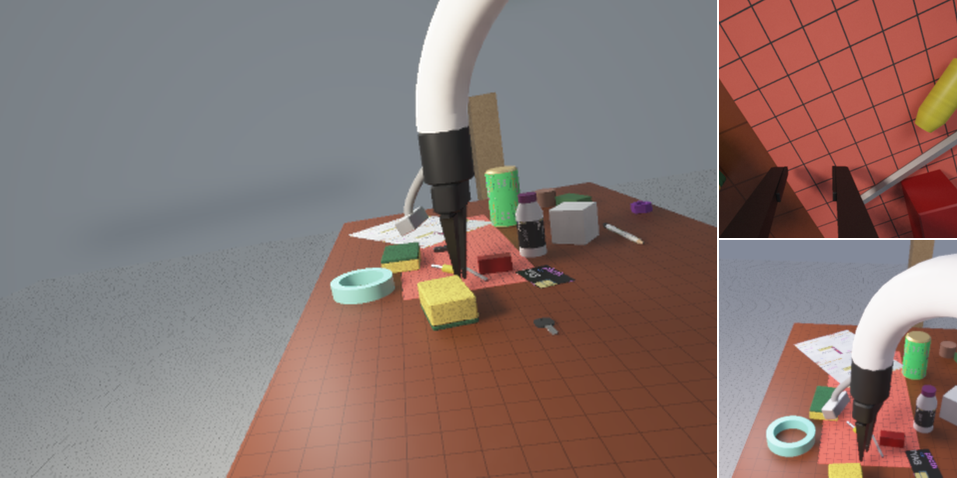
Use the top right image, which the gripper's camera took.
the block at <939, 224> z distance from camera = 10 centimeters
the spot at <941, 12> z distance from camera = 9 centimeters
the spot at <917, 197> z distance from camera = 10 centimeters
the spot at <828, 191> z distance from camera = 12 centimeters
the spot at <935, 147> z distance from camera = 11 centimeters
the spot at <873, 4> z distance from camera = 8 centimeters
